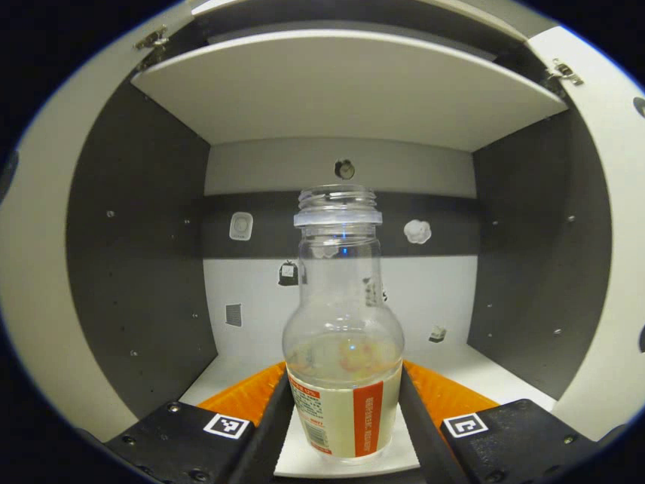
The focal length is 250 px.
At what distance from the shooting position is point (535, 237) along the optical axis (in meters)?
0.225

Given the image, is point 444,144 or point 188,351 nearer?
point 188,351

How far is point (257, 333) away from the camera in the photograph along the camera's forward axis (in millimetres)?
373

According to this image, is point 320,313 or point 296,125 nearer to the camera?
point 320,313

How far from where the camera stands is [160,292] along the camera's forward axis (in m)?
0.243

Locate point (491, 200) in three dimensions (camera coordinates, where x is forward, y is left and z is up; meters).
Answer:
(0.322, -0.276, 0.083)

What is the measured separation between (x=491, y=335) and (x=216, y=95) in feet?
1.849

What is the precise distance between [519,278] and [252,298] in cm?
41.2

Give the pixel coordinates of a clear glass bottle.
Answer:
(343, 336)

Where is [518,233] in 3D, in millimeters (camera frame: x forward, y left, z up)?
(260, -277, 20)

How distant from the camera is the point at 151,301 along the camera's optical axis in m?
0.223

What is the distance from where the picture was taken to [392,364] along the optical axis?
94 mm

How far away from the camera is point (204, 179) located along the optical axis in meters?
0.367

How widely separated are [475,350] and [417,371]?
352 mm

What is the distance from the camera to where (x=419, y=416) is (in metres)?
0.069

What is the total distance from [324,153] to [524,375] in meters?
0.499

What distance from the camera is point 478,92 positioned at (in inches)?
7.16

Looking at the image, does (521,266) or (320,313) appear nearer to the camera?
(320,313)
